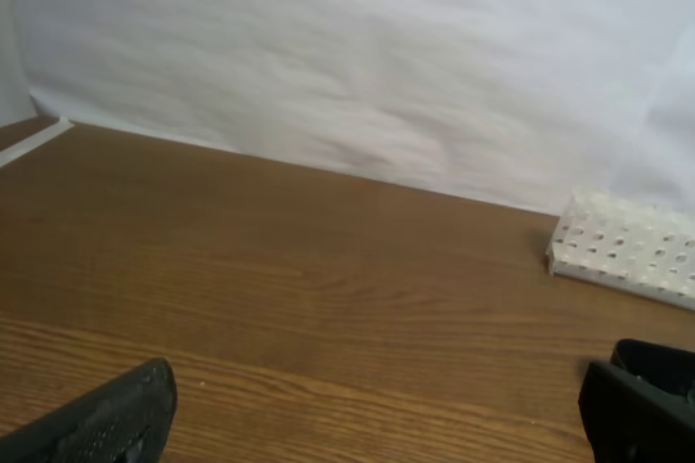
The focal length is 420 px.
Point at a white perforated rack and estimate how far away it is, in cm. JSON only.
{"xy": [648, 251], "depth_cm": 45.1}
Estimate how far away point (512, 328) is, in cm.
39.6
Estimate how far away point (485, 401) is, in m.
0.32
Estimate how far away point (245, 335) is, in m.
0.34
